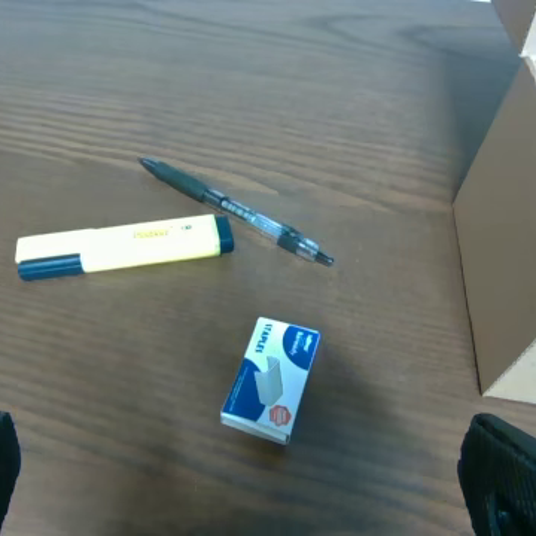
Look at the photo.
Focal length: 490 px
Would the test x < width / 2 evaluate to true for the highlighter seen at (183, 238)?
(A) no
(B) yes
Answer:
B
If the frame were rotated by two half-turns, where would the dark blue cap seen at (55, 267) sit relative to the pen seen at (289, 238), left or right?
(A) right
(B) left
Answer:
B
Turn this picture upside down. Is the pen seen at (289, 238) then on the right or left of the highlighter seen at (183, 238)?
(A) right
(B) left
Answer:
B
